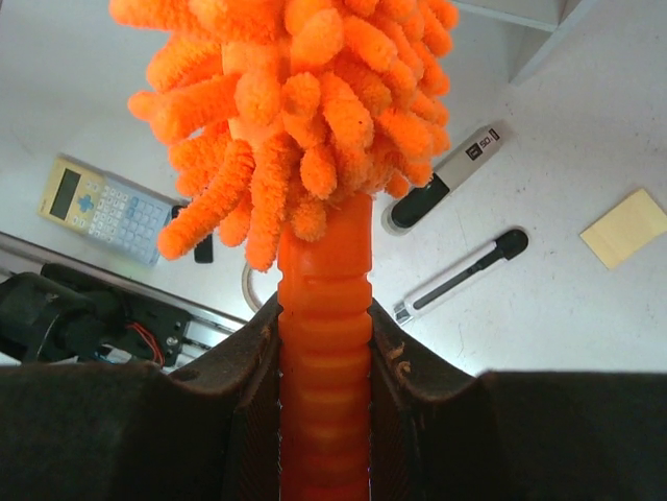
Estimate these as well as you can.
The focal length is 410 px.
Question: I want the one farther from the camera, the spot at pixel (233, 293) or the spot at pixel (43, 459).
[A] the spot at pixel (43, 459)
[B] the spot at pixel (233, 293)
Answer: [B] the spot at pixel (233, 293)

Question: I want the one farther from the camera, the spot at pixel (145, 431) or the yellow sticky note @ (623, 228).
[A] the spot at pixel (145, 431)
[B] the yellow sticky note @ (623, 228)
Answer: [B] the yellow sticky note @ (623, 228)

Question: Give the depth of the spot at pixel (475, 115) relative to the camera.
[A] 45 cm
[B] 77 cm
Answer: [A] 45 cm

